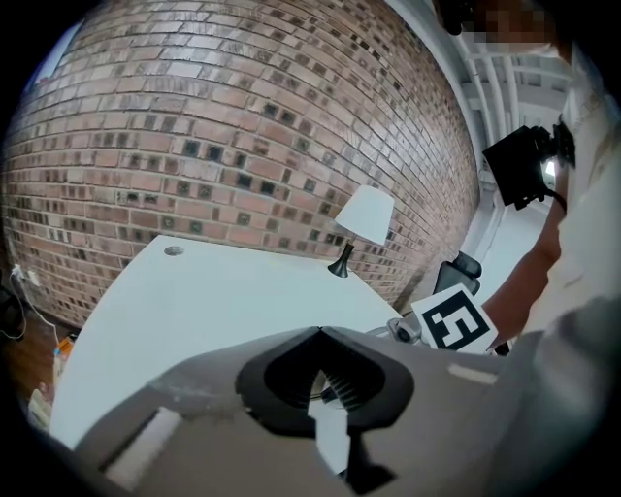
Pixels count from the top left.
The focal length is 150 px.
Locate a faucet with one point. There isn't a faucet in this view.
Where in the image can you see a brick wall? (243,125)
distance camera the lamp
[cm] about 47.7 centimetres
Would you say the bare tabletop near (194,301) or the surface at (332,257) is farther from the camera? the surface at (332,257)
